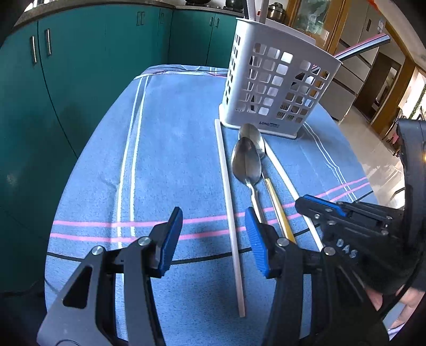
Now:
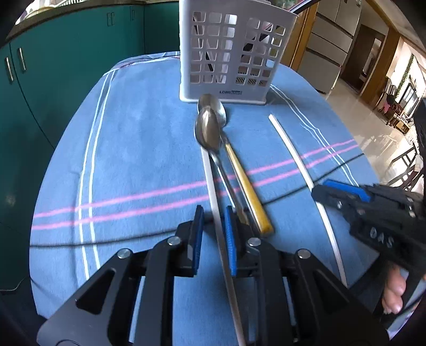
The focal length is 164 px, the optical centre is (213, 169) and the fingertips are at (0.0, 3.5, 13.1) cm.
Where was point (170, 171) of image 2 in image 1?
[217, 200]
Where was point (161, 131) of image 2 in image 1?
[205, 157]
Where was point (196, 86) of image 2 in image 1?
[239, 114]
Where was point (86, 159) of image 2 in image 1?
[123, 172]
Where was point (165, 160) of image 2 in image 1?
[212, 189]
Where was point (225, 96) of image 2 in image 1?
[264, 127]
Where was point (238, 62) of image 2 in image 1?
[283, 99]
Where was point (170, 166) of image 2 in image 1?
[217, 195]
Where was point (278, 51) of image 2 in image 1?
[318, 93]
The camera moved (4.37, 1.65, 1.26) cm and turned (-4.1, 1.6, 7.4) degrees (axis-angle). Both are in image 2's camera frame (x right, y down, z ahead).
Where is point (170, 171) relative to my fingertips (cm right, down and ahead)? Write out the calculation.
Match in image 1: (217, 200)
Lens distortion: small
Corrected for the turn = (217, 200) rotated by (4.1, -1.6, -7.4) degrees = (216, 188)
Parallax in x = 216 - 170 = 46 px
Pixels from centre = 216 - 213 = 3 px
Depth = (focal length × move right - pixels from centre × move ahead) / parallax = (164 × 4.37 - 3 × 1.26) / 46 = (716.68 - 3.78) / 46 = 712.9 / 46 = 15.5 cm
Right of the camera = (x - centre x) × depth / focal length = (170 - 213) × 15.5 / 164 = -4.1 cm
Down from the camera = (y - centre y) × depth / focal length = (171 - 169) × 15.5 / 164 = 0.2 cm
Offset = (right, down, depth) - fingertips = (-4.1, 0.2, 15.5) - (0.0, 3.5, 13.1) = (-4.1, -3.3, 2.4) cm
Would the fingertips close on that exact spot? no
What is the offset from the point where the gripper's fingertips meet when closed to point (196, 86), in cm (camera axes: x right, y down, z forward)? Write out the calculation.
Match in image 1: (239, 114)
Lens distortion: too large to triangulate
Estimated depth ≈ 20.6 cm
Right of the camera ≈ -2.3 cm
Down from the camera ≈ -11.4 cm
Offset = (right, down, depth) - fingertips = (-2.3, -11.4, 20.6) - (0.0, 3.5, 13.1) = (-2.3, -14.9, 7.5) cm
Would the fingertips close on that exact spot? no
